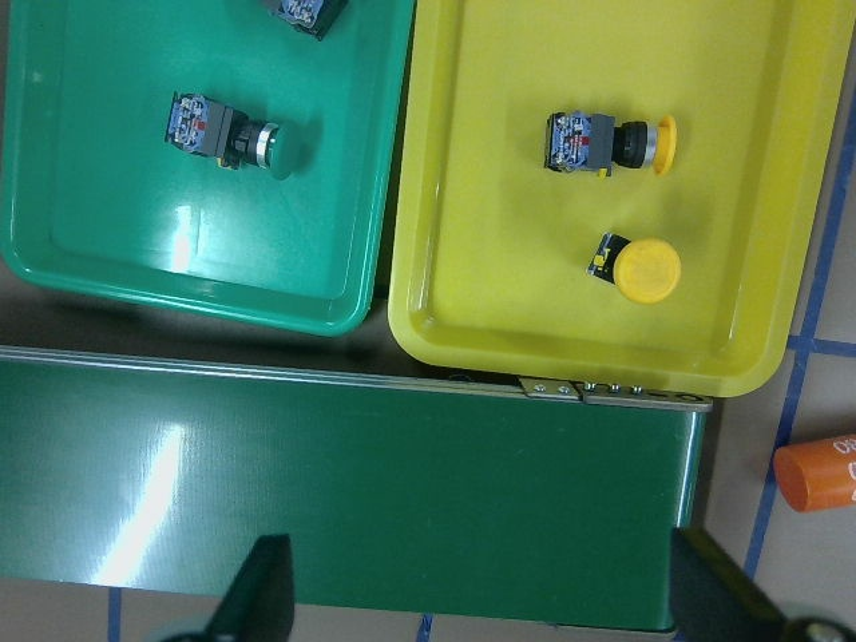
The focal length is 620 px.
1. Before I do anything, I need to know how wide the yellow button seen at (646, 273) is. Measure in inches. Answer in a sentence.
To grasp the yellow button seen at (646, 273), the gripper must open about 1.5in.
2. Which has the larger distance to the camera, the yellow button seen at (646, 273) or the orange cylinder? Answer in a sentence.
Between the yellow button seen at (646, 273) and the orange cylinder, the one lying at greater depth is the orange cylinder.
